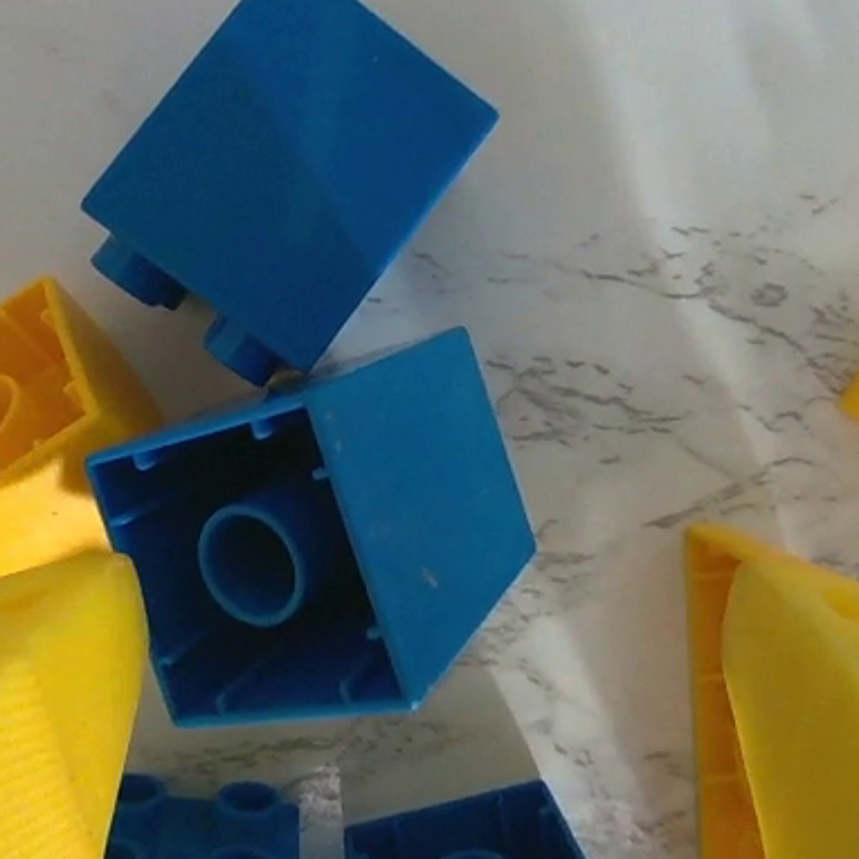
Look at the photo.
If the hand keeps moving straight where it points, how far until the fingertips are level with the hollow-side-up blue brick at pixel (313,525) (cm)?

0.6 centimetres along the approach axis.

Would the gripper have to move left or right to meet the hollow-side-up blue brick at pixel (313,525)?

Left for the hollow-side-up blue brick at pixel (313,525).

